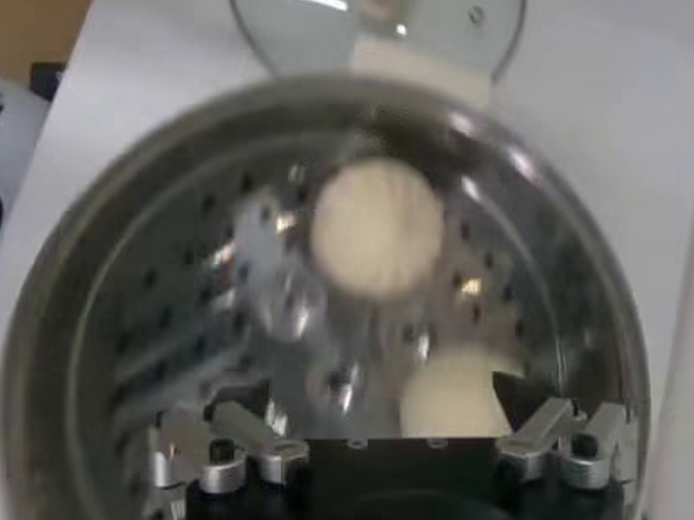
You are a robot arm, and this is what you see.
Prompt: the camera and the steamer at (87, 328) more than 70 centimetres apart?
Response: no

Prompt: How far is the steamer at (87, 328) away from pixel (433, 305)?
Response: approx. 19.3 centimetres

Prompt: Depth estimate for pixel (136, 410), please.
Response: approx. 30.0 centimetres

